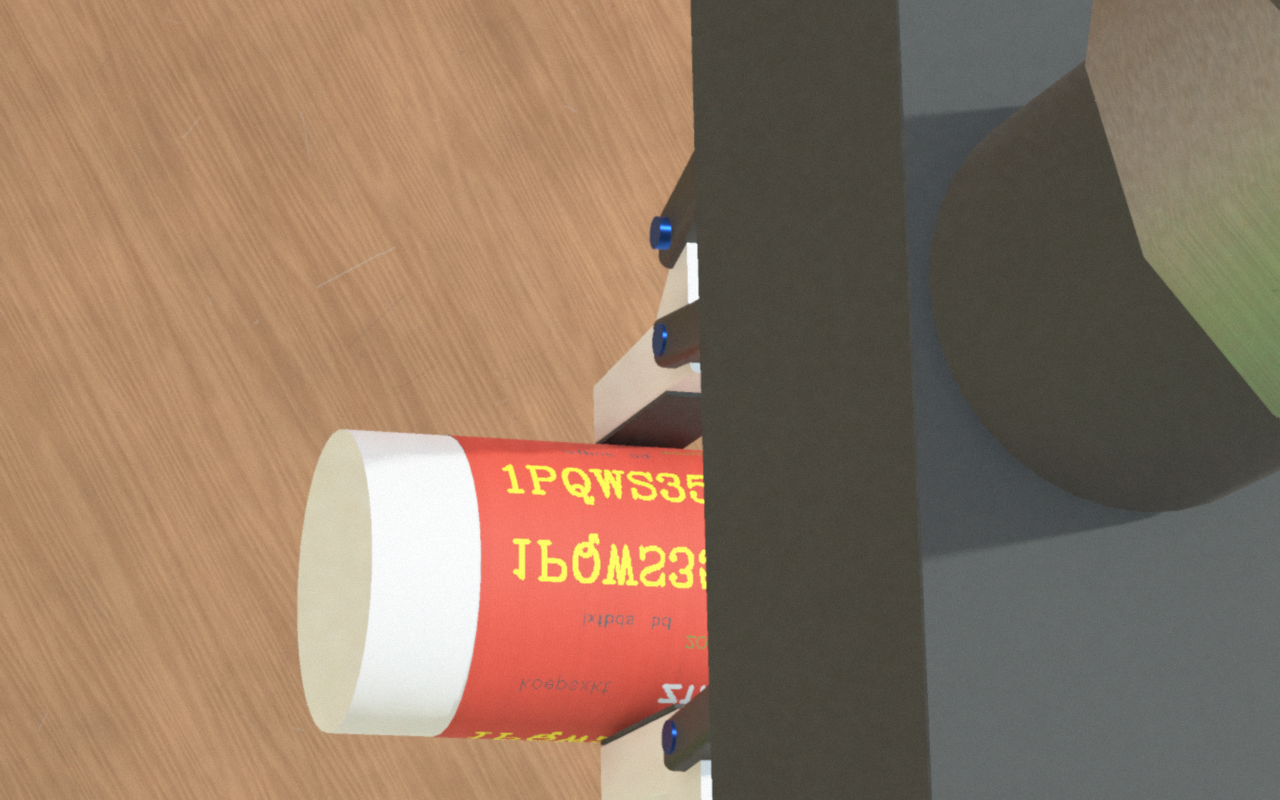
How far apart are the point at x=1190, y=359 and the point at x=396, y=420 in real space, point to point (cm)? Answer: 116.8
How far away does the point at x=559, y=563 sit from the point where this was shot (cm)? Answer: 49.7
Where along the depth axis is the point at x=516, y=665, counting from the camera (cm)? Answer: 49.7
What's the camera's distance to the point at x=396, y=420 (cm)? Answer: 149.4
